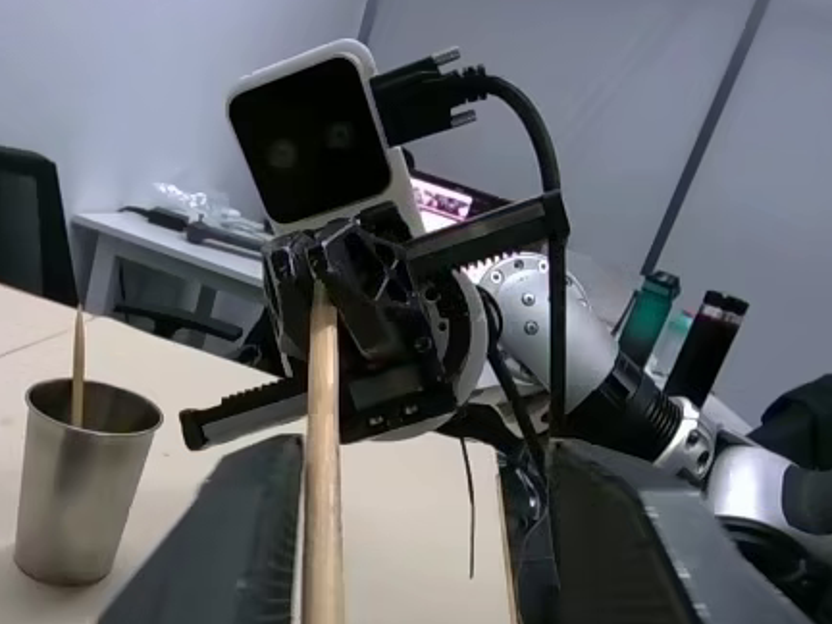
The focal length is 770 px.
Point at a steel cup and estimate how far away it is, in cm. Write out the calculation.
Pixel: (83, 482)
Endpoints: (79, 584), (97, 383)
Span in pixels = √((97 − 79)² + (584 − 383)²) = 202 px
Real span ≈ 9.9 cm
Distance = focal length × real span / span in pixels = 770 × 9.9 / 202 = 37.7 cm
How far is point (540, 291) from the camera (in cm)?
33.1
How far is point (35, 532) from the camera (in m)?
0.360
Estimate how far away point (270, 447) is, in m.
0.090
